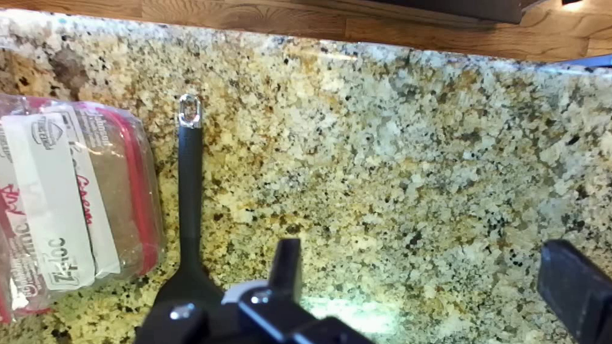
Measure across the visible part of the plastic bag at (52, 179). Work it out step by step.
Actual size ≈ 17.5 cm
Endpoints: (26, 97), (88, 287)
Apparent size = √((88 − 26)² + (287 − 97)²) = 200 px
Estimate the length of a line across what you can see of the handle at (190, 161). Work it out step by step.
Actual size ≈ 16.8 cm
Endpoints: (189, 94), (192, 262)
Apparent size = √((192 − 189)² + (262 − 94)²) = 168 px
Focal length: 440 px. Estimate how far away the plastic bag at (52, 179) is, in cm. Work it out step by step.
Distance = focal length × actual size / apparent size = 440 × 17.5 / 200 = 38.5 cm
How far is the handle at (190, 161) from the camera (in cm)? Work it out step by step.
Distance = focal length × actual size / apparent size = 440 × 16.8 / 168 = 44.0 cm
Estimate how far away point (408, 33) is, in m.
1.36
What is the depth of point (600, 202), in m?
0.44
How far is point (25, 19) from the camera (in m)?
0.41
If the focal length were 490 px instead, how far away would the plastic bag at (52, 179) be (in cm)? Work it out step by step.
Distance = focal length × actual size / apparent size = 490 × 17.5 / 200 = 42.9 cm
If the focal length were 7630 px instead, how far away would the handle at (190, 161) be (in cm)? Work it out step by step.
Distance = focal length × actual size / apparent size = 7630 × 16.8 / 168 = 763.0 cm
